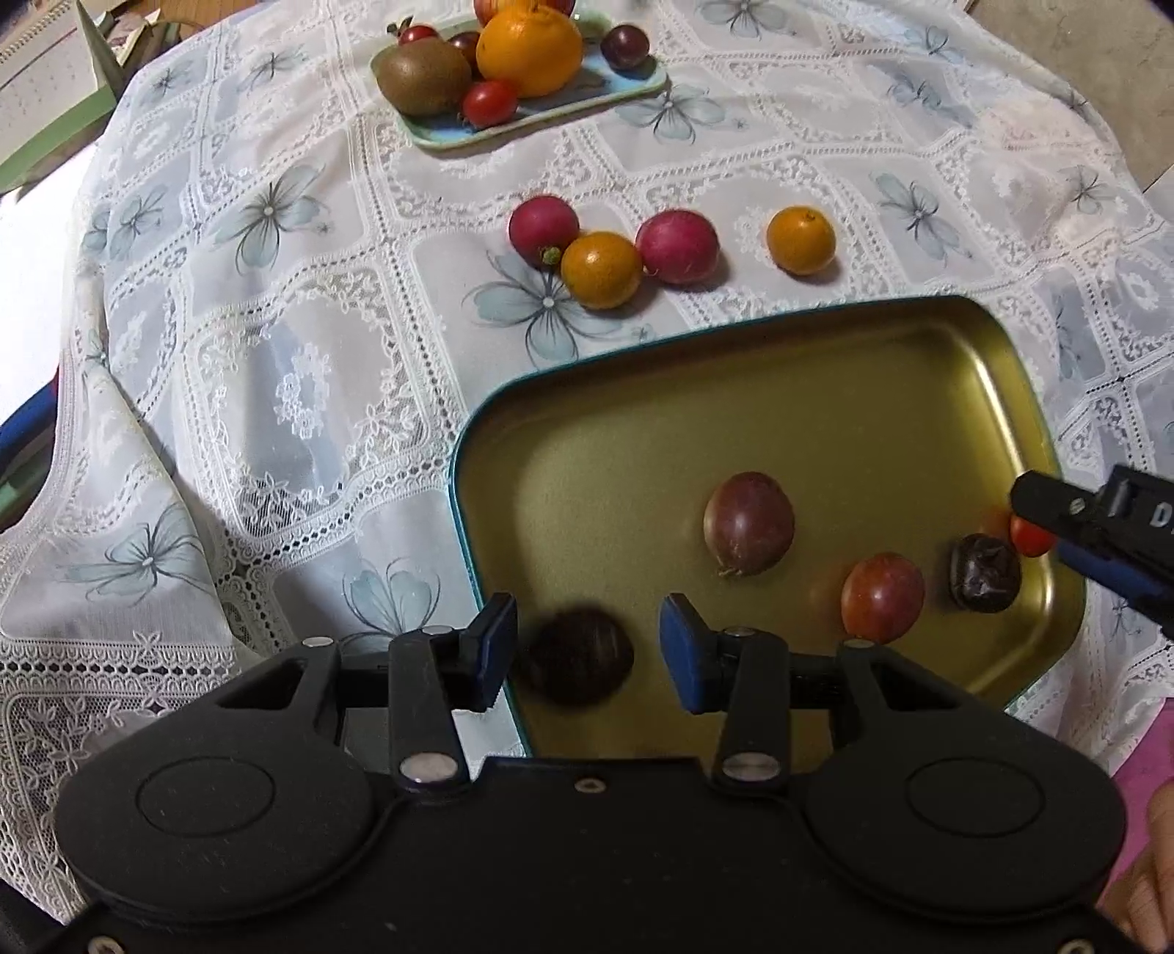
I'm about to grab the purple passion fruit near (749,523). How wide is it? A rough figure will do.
38 mm or so.

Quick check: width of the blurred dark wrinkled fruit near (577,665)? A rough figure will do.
That'd be about 44 mm.

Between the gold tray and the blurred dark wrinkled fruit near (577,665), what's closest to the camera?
Pretty sure it's the blurred dark wrinkled fruit.

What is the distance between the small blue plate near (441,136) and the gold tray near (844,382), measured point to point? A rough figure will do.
They're about 279 mm apart.

